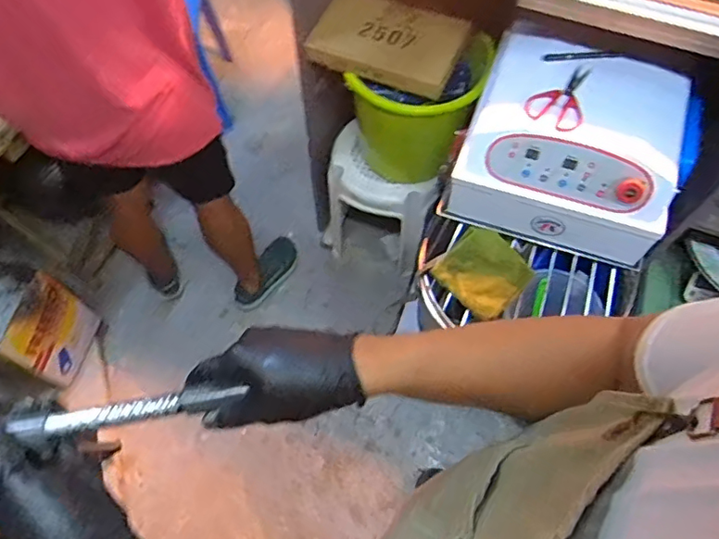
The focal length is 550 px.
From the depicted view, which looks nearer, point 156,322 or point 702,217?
point 702,217

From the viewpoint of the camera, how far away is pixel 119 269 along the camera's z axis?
1.771 m

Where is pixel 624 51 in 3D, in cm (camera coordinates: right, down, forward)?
(44.8, -36.8, 91.9)

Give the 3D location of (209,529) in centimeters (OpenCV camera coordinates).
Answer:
(-39.9, 69.3, 145.5)

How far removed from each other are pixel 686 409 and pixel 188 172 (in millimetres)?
1232

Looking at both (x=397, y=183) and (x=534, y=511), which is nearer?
(x=534, y=511)

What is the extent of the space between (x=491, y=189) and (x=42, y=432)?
769 millimetres

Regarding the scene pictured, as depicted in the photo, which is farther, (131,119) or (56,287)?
(56,287)

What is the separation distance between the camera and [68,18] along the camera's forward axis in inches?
32.03

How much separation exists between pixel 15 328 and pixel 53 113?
63.5 cm

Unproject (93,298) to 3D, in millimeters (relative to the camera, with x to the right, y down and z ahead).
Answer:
(-834, 91, 1708)

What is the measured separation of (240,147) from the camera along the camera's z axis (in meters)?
2.143

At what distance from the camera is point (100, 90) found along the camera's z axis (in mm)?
924

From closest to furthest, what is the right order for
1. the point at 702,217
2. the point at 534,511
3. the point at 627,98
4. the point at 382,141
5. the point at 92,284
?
the point at 534,511
the point at 627,98
the point at 702,217
the point at 382,141
the point at 92,284

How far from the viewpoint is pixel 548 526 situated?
1.021ft

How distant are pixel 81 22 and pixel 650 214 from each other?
0.967 m

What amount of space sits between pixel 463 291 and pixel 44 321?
3.529ft

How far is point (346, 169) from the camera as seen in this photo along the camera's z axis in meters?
1.462

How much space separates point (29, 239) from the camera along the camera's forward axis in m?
1.545

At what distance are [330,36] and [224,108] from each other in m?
1.084

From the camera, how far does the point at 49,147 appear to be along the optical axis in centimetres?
108.3

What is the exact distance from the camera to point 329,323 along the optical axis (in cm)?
194.3

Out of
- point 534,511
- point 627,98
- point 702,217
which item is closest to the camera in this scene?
point 534,511
